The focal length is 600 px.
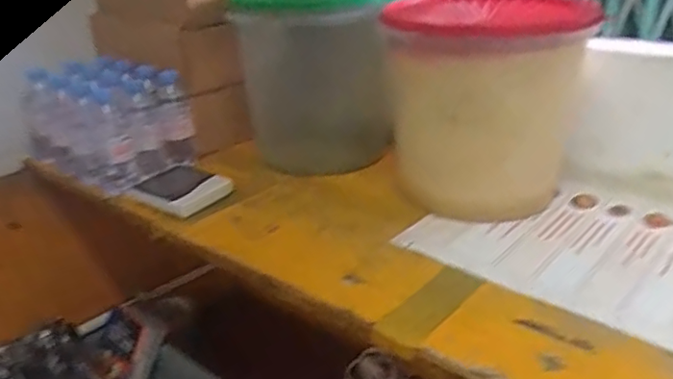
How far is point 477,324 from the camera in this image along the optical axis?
54.7 cm

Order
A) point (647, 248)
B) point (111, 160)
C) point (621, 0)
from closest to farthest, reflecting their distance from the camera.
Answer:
point (647, 248) < point (111, 160) < point (621, 0)

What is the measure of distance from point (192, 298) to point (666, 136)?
91.5 cm

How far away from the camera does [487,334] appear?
535 millimetres

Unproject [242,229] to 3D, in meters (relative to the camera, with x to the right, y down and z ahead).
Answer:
(-0.114, 0.048, 0.726)

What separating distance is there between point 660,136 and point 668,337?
0.953 ft

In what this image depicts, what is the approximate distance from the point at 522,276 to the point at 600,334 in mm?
108

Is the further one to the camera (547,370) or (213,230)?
(213,230)

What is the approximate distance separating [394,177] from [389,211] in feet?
0.153

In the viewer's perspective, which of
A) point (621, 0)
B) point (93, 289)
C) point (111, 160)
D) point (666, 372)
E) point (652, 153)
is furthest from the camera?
point (621, 0)

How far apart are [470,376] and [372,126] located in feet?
2.794

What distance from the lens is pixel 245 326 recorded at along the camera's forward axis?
122.0 centimetres

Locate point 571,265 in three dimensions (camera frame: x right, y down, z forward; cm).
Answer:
(24.8, 8.1, 63.2)

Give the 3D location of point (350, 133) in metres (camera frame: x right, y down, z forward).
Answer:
(0.030, -0.121, 1.284)

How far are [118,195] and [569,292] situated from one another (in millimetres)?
599

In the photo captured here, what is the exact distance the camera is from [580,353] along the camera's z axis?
514 millimetres

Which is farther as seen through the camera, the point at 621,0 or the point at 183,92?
the point at 621,0

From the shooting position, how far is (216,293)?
4.013 feet

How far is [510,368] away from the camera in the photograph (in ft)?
1.668

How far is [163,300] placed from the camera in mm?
1239

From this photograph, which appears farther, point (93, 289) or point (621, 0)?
point (621, 0)

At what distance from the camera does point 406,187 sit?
813 millimetres

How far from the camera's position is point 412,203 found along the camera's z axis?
2.659ft
